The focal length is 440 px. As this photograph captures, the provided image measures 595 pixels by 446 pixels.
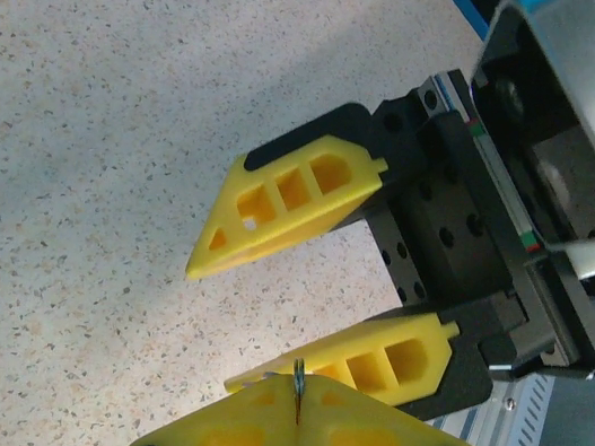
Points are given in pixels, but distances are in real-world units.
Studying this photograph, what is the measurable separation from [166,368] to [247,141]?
0.165 m

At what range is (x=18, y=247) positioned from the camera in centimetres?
21.9

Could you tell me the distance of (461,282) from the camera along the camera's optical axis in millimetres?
134

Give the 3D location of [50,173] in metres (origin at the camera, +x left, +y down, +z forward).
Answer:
(0.136, -0.027, 0.239)

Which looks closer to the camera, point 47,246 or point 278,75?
point 47,246

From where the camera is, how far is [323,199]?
0.122 m

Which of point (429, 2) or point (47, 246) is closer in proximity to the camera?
point (47, 246)

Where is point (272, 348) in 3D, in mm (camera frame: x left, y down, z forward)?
(16, 81, 280)

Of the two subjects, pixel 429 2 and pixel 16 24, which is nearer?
pixel 16 24

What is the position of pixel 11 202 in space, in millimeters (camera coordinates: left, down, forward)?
(148, -11, 224)

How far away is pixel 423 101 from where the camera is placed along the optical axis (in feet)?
0.455

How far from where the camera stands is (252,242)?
0.402 feet

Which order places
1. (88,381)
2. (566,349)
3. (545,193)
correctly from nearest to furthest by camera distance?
(545,193) → (566,349) → (88,381)

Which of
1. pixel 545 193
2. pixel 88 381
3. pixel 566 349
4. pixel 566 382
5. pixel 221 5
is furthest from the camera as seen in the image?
pixel 566 382

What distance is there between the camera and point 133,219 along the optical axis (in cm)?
25.7

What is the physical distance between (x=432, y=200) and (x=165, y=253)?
0.575 ft

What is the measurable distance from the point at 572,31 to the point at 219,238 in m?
0.092

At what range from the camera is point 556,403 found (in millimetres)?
429

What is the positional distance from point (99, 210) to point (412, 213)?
180mm

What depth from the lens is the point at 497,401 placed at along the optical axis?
38.0 centimetres

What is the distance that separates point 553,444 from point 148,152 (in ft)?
1.446

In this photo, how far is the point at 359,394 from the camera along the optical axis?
0.080 metres

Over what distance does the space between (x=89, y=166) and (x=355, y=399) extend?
0.744 feet
